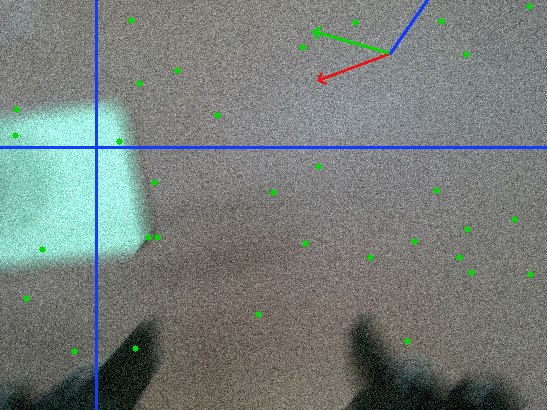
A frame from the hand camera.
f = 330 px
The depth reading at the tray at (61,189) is 60 cm.
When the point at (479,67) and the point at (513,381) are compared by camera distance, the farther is the point at (513,381).
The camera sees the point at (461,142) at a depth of 55 cm.
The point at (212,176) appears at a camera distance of 58 cm.
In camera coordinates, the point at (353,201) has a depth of 58 cm.
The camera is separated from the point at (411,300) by 60 cm.
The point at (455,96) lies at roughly 54 cm from the camera.
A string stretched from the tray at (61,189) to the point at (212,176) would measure 28 cm.
